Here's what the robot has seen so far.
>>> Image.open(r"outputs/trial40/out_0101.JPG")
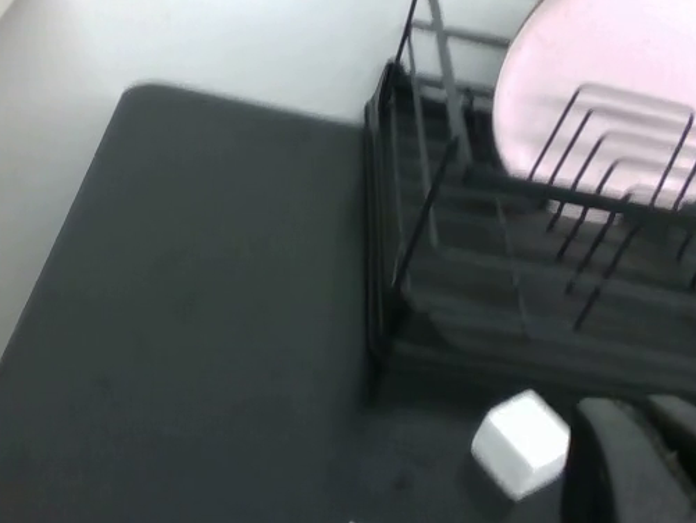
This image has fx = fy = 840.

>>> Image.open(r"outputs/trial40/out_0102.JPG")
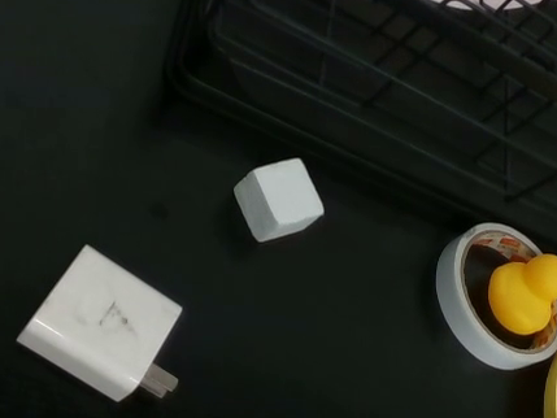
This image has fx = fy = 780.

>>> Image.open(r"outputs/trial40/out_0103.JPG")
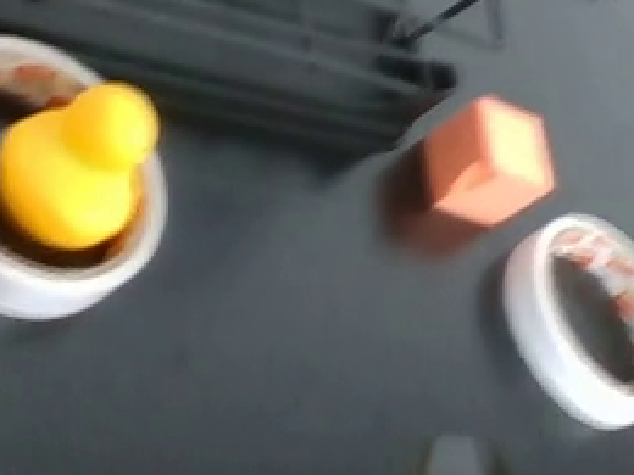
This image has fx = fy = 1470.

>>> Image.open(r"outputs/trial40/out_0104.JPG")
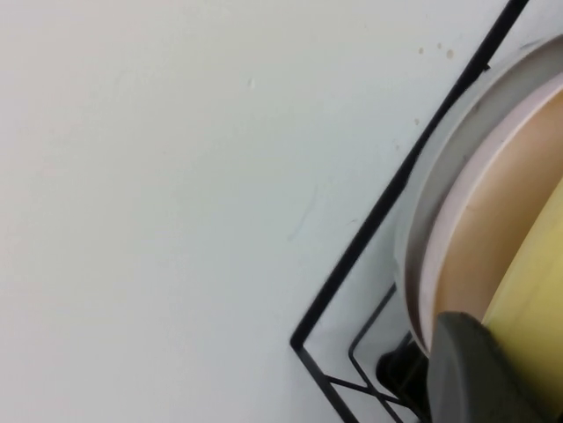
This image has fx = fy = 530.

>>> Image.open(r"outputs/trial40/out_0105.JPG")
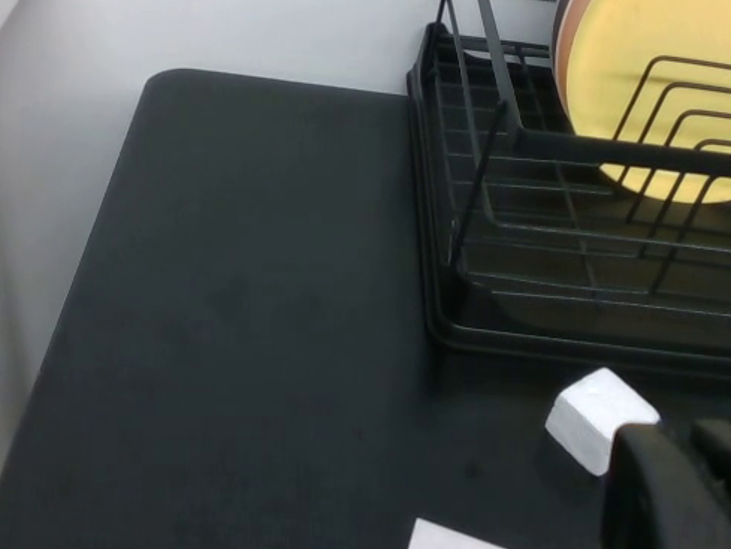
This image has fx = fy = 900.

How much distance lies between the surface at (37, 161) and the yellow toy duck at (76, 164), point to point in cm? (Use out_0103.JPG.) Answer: 1.2 centimeters.
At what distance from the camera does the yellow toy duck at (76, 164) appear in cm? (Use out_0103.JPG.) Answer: 47.3 centimeters.
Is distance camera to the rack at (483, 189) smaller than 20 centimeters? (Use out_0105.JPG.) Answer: No.
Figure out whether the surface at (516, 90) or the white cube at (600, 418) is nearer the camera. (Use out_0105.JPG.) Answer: The white cube at (600, 418).
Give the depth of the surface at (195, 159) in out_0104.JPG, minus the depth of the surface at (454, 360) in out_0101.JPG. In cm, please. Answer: -17.8 centimeters.
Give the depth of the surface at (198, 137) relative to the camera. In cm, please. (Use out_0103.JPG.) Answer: 55.7 centimeters.
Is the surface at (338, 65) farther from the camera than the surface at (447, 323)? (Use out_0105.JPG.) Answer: Yes.
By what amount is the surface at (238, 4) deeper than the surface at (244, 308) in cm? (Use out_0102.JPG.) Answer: 7.8 centimeters.
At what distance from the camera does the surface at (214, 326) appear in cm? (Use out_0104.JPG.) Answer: 35.8 centimeters.
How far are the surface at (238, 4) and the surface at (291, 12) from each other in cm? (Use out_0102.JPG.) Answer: 4.3 centimeters.
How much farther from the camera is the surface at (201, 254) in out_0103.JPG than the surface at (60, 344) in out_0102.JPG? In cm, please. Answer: 18.8 centimeters.
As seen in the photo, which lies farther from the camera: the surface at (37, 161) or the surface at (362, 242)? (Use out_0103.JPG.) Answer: The surface at (362, 242).
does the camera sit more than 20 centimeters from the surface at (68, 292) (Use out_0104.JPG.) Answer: Yes.
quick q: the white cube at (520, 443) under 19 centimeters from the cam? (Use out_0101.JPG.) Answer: No.
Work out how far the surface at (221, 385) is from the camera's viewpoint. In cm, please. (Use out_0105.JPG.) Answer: 44.6 centimeters.
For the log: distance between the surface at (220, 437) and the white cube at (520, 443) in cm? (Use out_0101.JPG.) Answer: 15.1 centimeters.
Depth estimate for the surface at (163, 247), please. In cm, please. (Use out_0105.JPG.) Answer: 52.2 centimeters.
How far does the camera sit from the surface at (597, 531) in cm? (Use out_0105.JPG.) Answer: 41.1 centimeters.
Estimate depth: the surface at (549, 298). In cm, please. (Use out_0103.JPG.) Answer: 62.3 centimeters.
